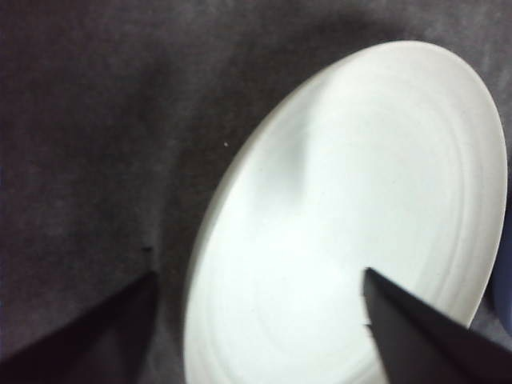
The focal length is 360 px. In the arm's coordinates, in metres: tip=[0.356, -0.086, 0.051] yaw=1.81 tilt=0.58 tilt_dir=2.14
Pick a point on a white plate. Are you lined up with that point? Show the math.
White plate: pixel (376, 168)
Going straight down, the gripper lands at: (232, 258)
Error right in the image ≈ 0.084 m
Error up in the image ≈ 0.030 m
Image right, in the arm's axes = (cos(yaw), sin(yaw)) = (cos(1.81), sin(1.81)) = (-0.237, 0.972)
Image up, in the arm's axes = (-sin(yaw), cos(yaw)) = (-0.972, -0.237)
Move = error right × image right + error up × image up = 0.084 × (-0.237, 0.972) + 0.030 × (-0.972, -0.237) = (-0.049, 0.075) m
Goal = tip + move = (0.356, -0.086) + (-0.049, 0.075) = (0.307, -0.011) m
Length of the move = √((-0.049)² + 0.075²) = 0.090 m
Lined up (within 0.02 m)? 0.090 ≥ 0.02, so no
